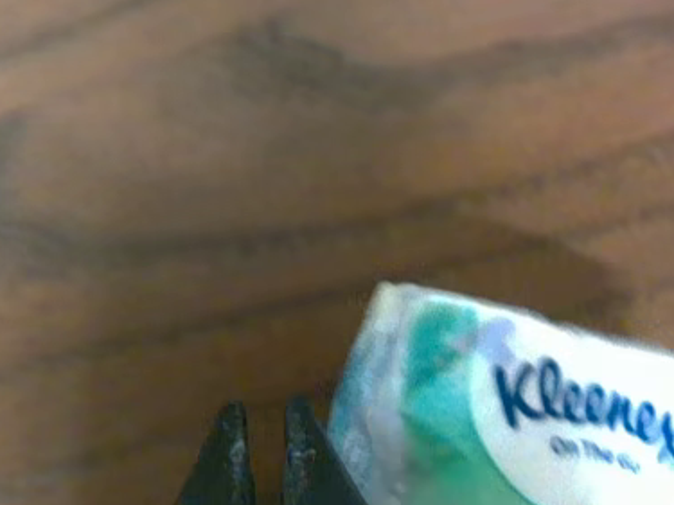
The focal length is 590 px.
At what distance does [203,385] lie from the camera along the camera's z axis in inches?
4.47

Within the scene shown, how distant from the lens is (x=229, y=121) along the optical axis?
0.126 m

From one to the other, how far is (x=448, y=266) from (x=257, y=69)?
60 millimetres

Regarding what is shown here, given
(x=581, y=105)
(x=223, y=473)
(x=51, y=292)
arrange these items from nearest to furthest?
1. (x=223, y=473)
2. (x=51, y=292)
3. (x=581, y=105)

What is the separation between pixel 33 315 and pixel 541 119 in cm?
11.6

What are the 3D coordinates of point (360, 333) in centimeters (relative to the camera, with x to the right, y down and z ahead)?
(0.4, 1.6, 11.9)

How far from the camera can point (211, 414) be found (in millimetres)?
112

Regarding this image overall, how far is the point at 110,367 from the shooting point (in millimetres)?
112

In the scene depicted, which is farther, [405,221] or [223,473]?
[405,221]

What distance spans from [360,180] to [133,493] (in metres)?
0.077

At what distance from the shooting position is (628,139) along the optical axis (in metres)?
0.135

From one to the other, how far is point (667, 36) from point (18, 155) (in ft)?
0.486

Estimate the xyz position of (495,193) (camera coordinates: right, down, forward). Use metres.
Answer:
(0.033, -0.013, 0.129)

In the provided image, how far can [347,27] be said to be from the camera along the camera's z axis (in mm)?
134

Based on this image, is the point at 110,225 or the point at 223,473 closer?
the point at 223,473

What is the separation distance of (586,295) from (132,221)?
0.095m

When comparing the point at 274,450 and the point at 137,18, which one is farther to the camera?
the point at 137,18

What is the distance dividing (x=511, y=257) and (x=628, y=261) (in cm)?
2.4

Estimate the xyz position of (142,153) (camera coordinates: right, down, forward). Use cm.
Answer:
(-4.2, -2.2, 12.2)

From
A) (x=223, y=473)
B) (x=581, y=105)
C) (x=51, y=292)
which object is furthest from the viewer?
(x=581, y=105)

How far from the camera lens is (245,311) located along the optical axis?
0.385 ft

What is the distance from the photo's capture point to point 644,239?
0.427 feet

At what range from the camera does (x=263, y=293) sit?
11.9cm
